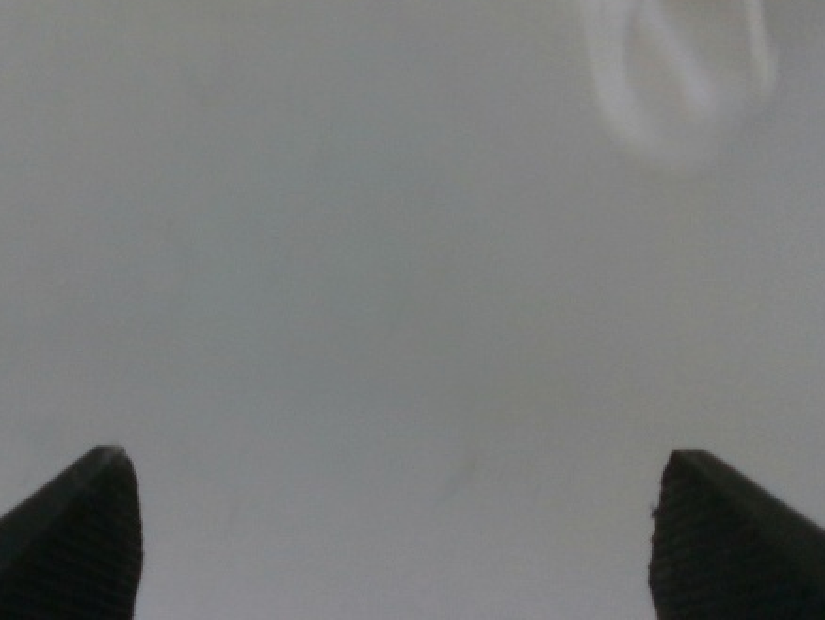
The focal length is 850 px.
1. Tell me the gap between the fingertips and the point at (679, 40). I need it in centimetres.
about 21.9 centimetres
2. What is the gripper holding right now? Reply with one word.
Nothing
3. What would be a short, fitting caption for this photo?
Open gripper above a plain grey surface
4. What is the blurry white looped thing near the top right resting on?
It appears to be on a plain grey surface.
